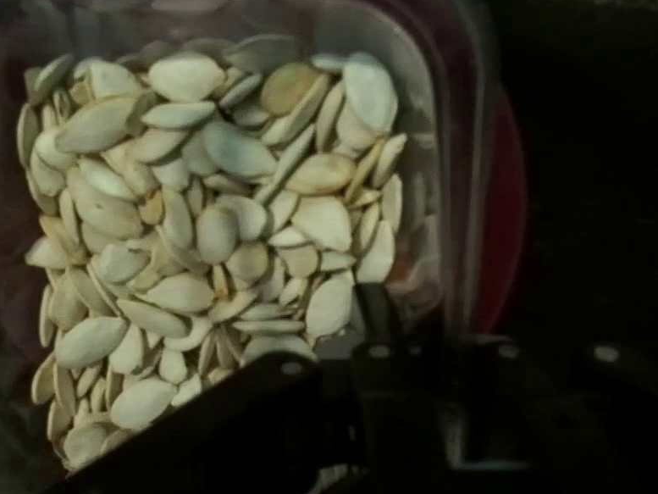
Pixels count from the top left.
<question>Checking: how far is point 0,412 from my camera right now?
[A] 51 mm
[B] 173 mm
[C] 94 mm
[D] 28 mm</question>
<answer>[B]</answer>
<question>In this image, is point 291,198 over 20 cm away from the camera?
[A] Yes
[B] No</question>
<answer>[B]</answer>
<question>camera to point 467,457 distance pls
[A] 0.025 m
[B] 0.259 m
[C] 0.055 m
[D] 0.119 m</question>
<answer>[D]</answer>
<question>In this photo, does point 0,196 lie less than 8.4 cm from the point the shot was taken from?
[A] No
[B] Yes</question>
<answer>[A]</answer>
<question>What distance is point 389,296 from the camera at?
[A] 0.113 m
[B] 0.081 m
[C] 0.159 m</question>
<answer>[C]</answer>
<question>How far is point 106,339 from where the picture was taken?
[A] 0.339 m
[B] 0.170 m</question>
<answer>[B]</answer>
